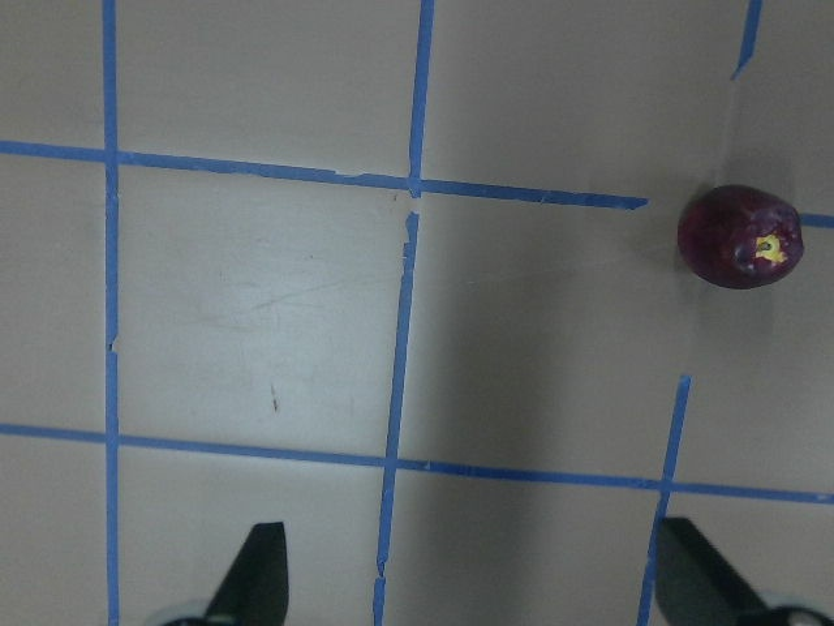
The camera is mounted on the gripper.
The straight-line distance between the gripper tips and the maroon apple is thirty-four centimetres.
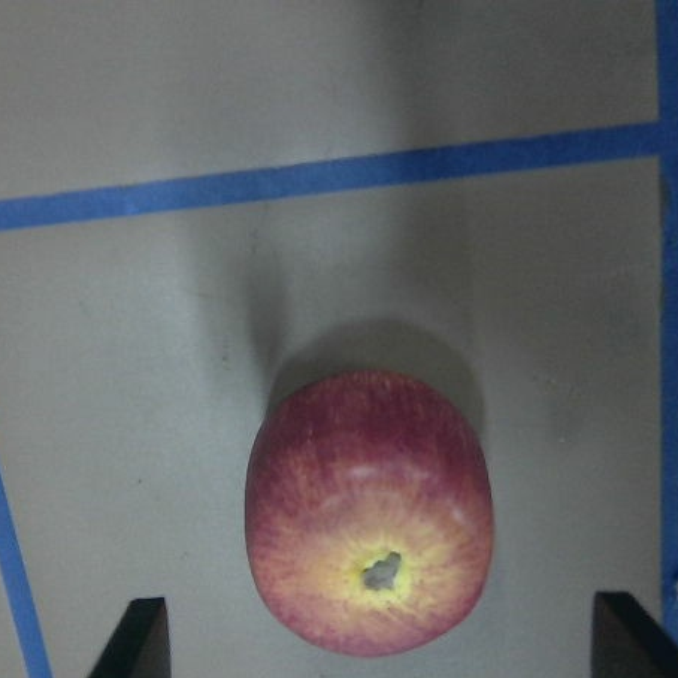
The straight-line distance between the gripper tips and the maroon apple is two centimetres.
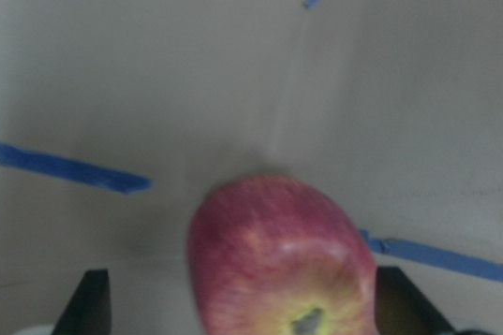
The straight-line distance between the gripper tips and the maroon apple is two centimetres.
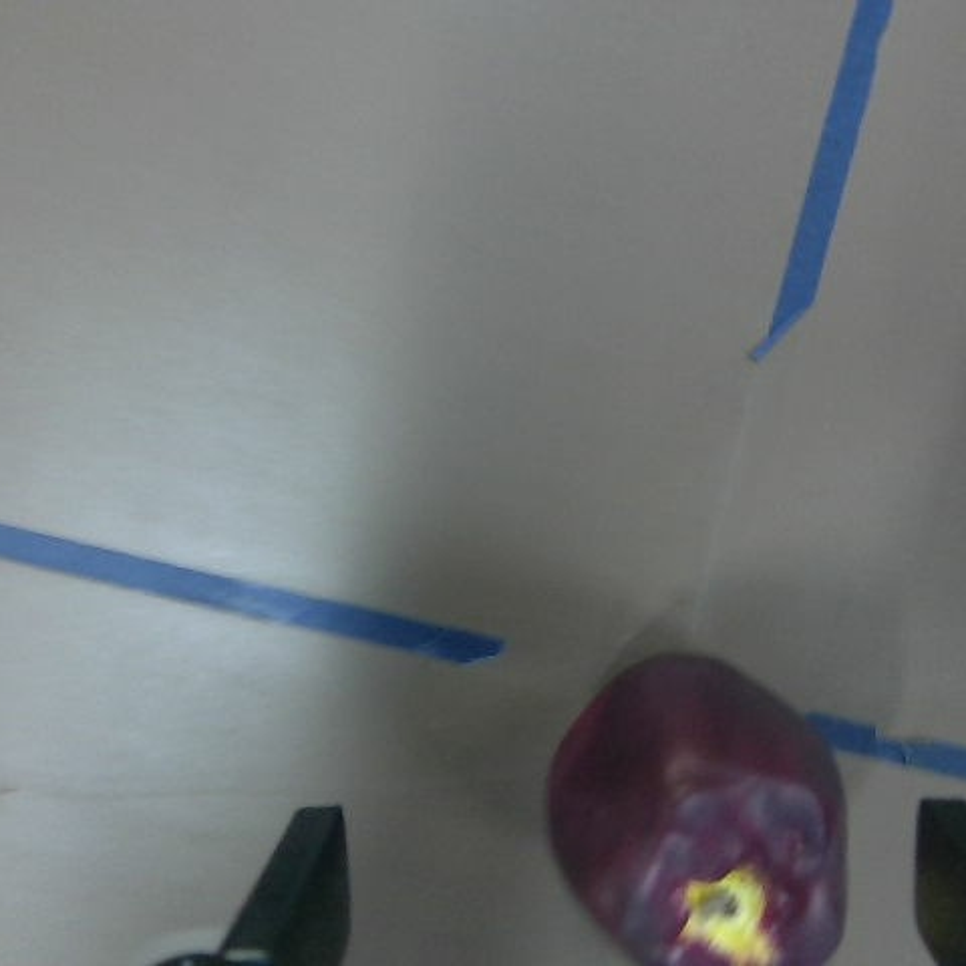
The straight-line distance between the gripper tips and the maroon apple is four centimetres.
